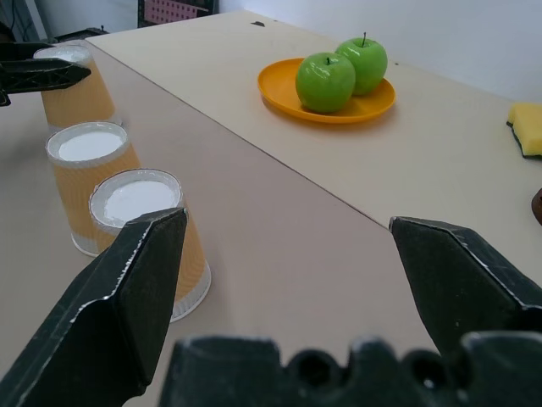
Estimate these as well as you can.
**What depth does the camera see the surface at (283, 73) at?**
54.1 cm

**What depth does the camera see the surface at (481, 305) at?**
6.5 cm

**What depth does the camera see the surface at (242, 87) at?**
51.6 cm

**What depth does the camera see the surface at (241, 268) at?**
25.8 cm

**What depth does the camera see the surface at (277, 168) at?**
36.4 cm

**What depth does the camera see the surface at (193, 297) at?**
22.9 cm

